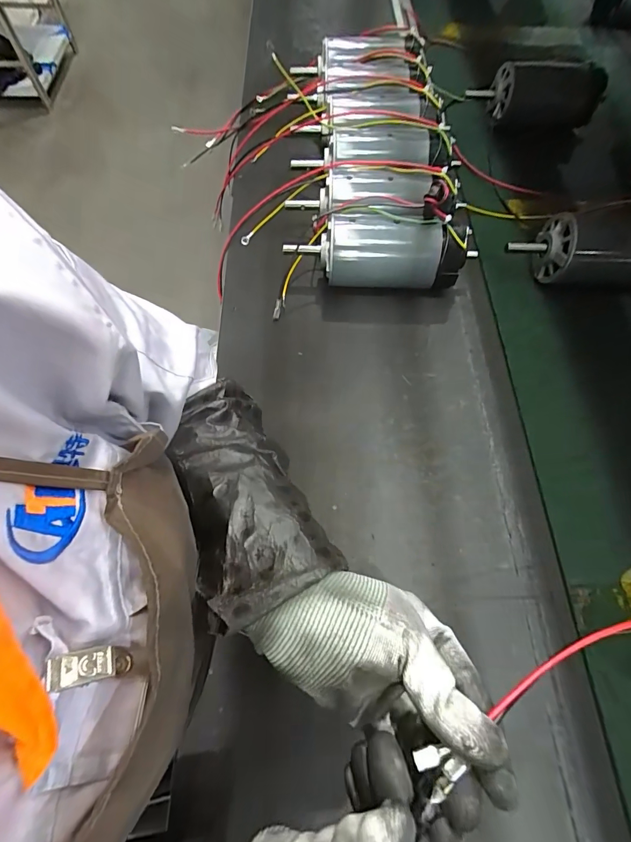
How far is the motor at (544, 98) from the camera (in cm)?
63.1
